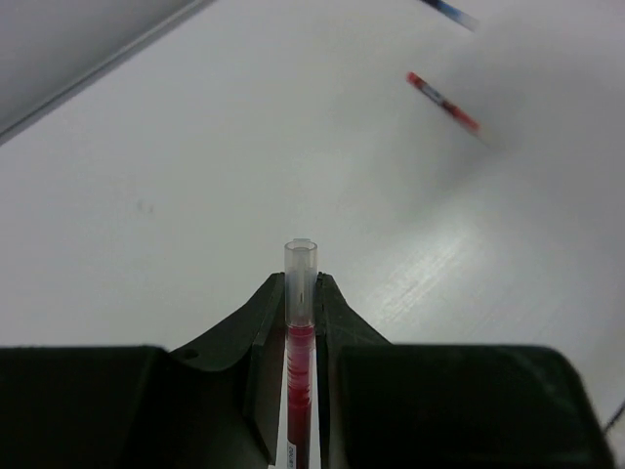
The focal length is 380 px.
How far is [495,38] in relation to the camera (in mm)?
480

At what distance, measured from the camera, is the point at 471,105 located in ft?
1.464

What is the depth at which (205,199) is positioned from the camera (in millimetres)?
428

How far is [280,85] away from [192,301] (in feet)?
0.928

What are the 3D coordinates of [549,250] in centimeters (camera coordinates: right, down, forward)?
(23.1, 1.6, 37.7)

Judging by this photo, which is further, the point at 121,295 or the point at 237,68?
the point at 237,68

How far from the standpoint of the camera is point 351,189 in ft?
1.374

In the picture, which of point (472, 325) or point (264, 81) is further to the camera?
point (264, 81)

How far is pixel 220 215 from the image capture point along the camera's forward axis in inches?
16.53

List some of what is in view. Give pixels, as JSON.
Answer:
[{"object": "thin blue-and-white pen", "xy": [449, 12]}]

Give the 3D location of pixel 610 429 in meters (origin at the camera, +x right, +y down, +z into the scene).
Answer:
(0.245, 0.162, 0.316)

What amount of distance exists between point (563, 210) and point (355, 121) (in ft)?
0.795

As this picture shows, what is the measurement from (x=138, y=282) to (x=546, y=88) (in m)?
0.511

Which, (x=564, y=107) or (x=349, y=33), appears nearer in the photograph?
(x=564, y=107)

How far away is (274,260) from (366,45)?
308 mm

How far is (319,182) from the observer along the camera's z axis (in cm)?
42.5

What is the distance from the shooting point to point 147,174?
447mm

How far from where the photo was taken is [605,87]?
44.0 centimetres
